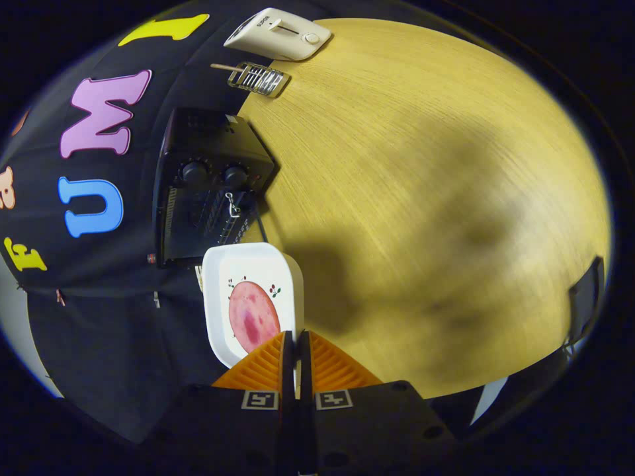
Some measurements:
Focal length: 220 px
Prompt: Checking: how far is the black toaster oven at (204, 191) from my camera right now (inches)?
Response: 12

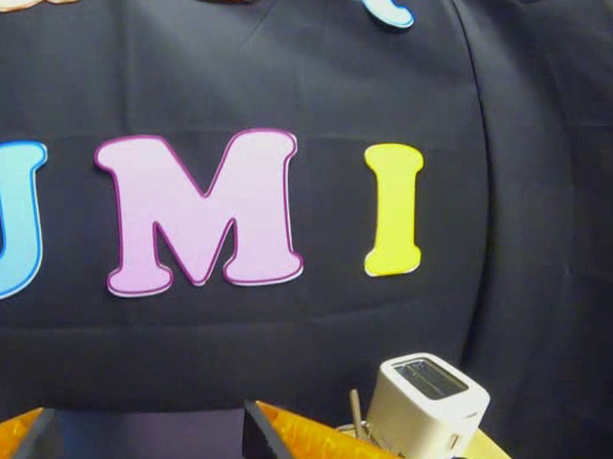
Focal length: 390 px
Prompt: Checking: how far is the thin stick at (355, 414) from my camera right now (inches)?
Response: 23

